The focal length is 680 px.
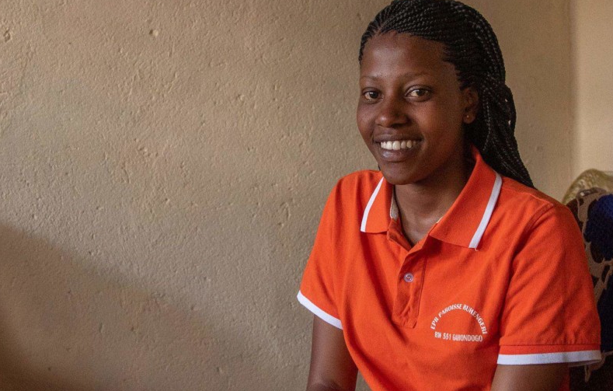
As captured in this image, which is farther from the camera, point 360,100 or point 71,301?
point 71,301

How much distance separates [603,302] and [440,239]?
40 centimetres

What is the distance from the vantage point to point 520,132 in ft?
6.67

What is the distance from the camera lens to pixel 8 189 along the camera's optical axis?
156cm

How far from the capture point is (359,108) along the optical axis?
1322 millimetres

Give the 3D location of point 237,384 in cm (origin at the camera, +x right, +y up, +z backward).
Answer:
(-18, -49, -179)

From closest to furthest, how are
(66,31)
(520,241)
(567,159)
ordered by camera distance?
(520,241) < (66,31) < (567,159)

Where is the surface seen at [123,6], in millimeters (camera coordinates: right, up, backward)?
(-427, 439, -1585)

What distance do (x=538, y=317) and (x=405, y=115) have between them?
41 cm

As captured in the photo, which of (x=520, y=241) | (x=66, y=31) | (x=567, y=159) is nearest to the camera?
(x=520, y=241)

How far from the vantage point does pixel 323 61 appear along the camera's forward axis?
1779 millimetres

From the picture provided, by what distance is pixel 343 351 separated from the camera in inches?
56.5

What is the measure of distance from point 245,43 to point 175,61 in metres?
0.18

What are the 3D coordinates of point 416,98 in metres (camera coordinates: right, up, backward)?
(0.20, 0.18, -1.23)

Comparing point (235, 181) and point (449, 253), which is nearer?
point (449, 253)

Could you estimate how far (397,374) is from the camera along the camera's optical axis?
51.5 inches

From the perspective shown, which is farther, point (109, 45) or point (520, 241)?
point (109, 45)

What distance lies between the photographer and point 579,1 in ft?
6.69

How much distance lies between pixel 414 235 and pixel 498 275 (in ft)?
0.68

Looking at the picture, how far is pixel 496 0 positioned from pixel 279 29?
0.68 meters

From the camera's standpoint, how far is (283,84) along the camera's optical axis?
5.71 ft

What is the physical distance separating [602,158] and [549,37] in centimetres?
40

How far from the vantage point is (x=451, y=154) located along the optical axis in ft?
4.20
